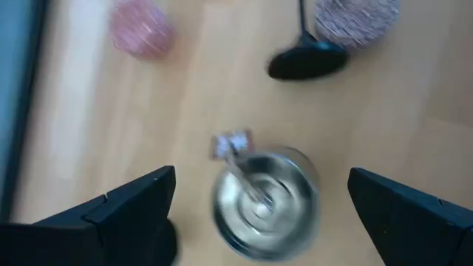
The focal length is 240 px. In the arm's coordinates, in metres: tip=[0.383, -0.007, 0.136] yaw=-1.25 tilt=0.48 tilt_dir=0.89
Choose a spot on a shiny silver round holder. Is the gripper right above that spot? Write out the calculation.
Shiny silver round holder: at (264, 203)
Spot straight below the gripper: (276, 167)
Error right in the image ~ -0.008 m
Error up in the image ~ -0.025 m
Image right, in the arm's axes = (cos(yaw), sin(yaw)) = (cos(-1.25), sin(-1.25)) = (0.315, -0.949)
Image up, in the arm's axes = (-sin(yaw), cos(yaw)) = (0.949, 0.315)
Move = error right * image right + error up * image up = -0.008 * (0.315, -0.949) + (-0.025) * (0.949, 0.315) = (-0.026, 0.000) m
New position = tip + move = (0.383, -0.007) + (-0.026, 0.000) = (0.357, -0.007) m
Length of the move = sqrt((-0.026)**2 + 0.000**2) = 0.026 m
Lined up (within 0.02 m)? 0.026 >= 0.02, so no
